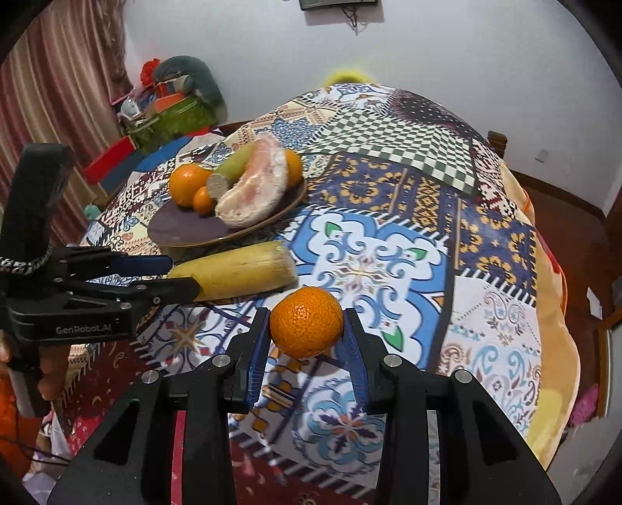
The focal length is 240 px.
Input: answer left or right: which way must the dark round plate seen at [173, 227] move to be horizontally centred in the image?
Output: right
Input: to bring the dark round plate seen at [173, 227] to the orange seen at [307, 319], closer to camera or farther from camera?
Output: closer
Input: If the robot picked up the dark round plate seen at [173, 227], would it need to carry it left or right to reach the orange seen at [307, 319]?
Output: right
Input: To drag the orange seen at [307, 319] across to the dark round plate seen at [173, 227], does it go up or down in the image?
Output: up
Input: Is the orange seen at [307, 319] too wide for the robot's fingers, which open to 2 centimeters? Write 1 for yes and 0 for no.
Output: 1
